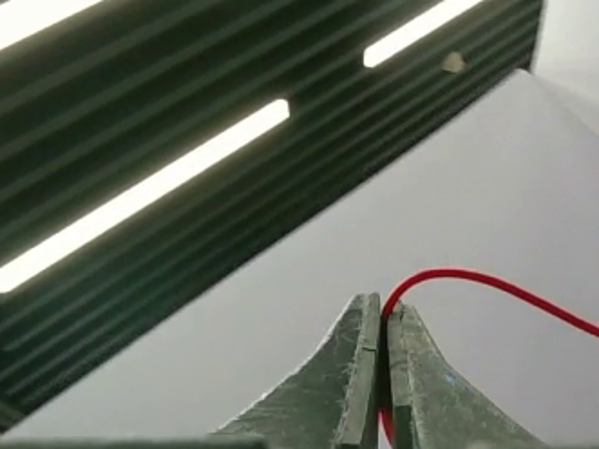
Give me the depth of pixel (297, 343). 75.7 centimetres
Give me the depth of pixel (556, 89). 85.4 centimetres
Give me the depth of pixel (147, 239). 256.7 centimetres
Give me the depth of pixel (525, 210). 81.2 centimetres
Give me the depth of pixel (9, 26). 166.3 centimetres
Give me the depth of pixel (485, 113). 88.0 centimetres
